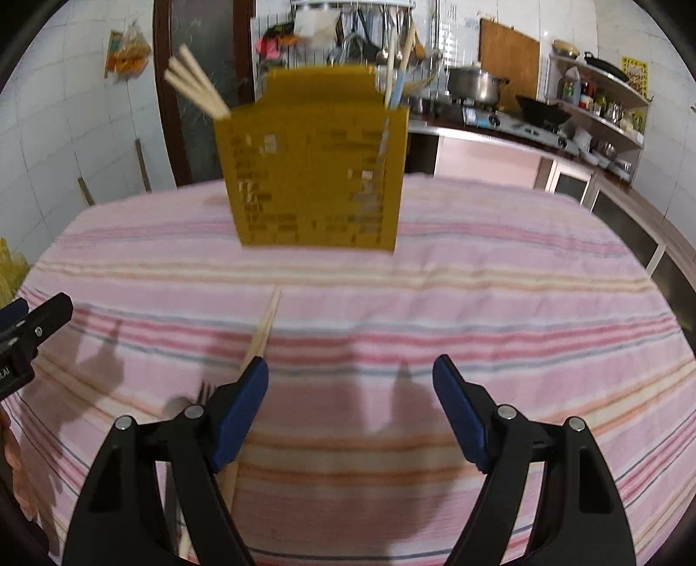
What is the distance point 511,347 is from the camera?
157mm

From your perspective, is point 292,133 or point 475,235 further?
point 475,235

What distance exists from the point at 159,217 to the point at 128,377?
0.815ft

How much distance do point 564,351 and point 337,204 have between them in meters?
0.22

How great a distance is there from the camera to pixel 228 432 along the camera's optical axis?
0.227ft

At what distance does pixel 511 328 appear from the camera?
168 mm

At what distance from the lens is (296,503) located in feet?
0.31

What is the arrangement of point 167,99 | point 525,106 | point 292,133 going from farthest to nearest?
point 167,99, point 525,106, point 292,133

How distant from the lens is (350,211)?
0.715 feet

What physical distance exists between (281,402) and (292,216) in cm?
15.3

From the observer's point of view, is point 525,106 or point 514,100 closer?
point 525,106

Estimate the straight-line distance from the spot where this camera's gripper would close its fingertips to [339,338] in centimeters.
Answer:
3.9

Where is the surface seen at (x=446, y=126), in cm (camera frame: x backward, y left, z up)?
(-82.2, -36.1, 59.1)

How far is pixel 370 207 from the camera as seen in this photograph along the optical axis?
0.21 m

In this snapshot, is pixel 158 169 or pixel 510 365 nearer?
pixel 510 365

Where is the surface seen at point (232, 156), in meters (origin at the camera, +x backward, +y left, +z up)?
(-0.185, 0.094, 0.105)

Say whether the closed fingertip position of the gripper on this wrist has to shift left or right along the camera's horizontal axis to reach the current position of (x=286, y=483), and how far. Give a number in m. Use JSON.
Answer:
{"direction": "left", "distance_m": 0.032}

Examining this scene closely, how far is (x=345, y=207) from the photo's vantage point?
0.21 meters

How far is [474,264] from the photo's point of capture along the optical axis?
22.0 centimetres

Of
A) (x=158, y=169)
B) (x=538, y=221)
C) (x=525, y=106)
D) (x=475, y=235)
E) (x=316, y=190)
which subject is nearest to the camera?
(x=316, y=190)

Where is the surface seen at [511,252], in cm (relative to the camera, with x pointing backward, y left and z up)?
(-23.3, -16.3, 3.4)

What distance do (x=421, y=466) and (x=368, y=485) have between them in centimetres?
2.8

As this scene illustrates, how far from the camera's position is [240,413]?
0.08 m

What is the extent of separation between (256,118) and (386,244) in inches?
6.05

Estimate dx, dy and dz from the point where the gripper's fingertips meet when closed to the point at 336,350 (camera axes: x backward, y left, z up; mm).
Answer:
(-32, 9, -3)

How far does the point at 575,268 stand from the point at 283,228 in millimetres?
313

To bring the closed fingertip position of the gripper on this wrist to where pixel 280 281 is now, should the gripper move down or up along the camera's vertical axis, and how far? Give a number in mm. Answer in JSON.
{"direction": "up", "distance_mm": 40}
